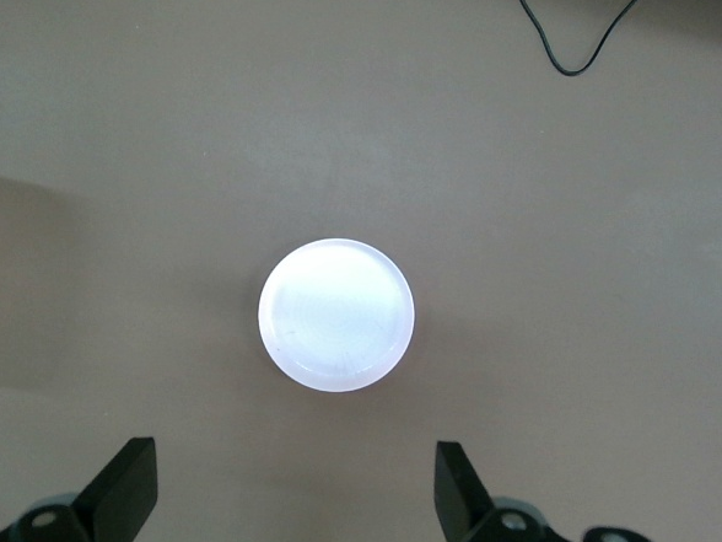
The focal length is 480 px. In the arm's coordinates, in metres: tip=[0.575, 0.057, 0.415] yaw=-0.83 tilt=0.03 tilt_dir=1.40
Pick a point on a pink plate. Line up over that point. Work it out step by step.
Pink plate: at (335, 314)
Spot straight below the gripper: (326, 297)
Error right in the picture ≈ 0.012 m
Error up in the picture ≈ -0.020 m
Picture right, in the arm's axes = (cos(yaw), sin(yaw)) = (cos(-0.83), sin(-0.83)) = (0.675, -0.738)
Picture up, in the arm's axes = (-sin(yaw), cos(yaw)) = (0.738, 0.675)
Move = error right × picture right + error up × picture up = 0.012 × (0.675, -0.738) + (-0.020) × (0.738, 0.675) = (-0.007, -0.022) m
Goal = tip + move = (0.575, 0.057) + (-0.007, -0.022) = (0.568, 0.035) m
Length of the move = √((-0.007)² + (-0.022)²) = 0.023 m
Lined up to begin with (within 0.02 m)? 0.023 ≥ 0.02, so no
